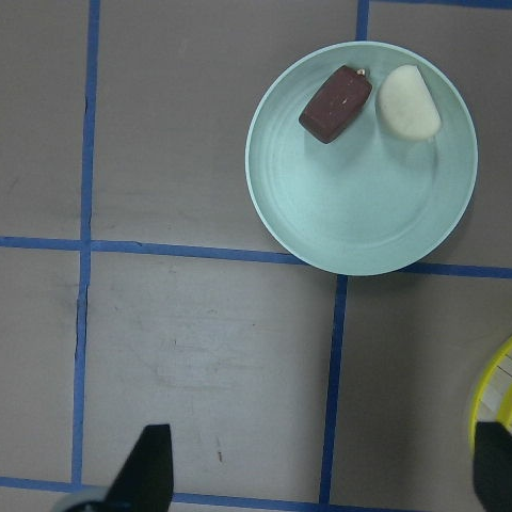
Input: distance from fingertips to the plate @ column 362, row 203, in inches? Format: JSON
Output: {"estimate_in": 12.4}
